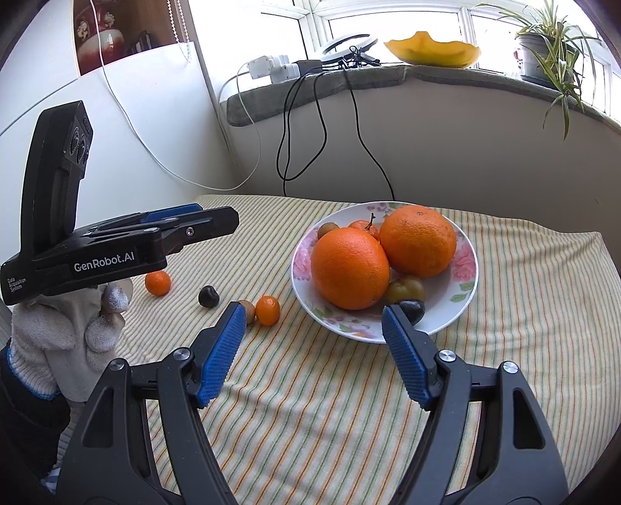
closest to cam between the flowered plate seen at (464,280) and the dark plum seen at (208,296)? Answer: Of the flowered plate seen at (464,280) and the dark plum seen at (208,296), the one in front from the camera's view is the flowered plate.
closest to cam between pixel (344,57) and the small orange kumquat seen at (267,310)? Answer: Of pixel (344,57) and the small orange kumquat seen at (267,310), the one in front from the camera's view is the small orange kumquat seen at (267,310).
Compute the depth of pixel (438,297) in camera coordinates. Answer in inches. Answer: The depth of pixel (438,297) is 7.2 inches.
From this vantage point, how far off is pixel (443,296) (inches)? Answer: In camera coordinates, pixel (443,296) has a depth of 7.1 inches.
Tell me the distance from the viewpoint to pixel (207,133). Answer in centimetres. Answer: Pixel (207,133) sits 51.4 centimetres from the camera.
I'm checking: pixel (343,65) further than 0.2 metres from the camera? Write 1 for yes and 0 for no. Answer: 1
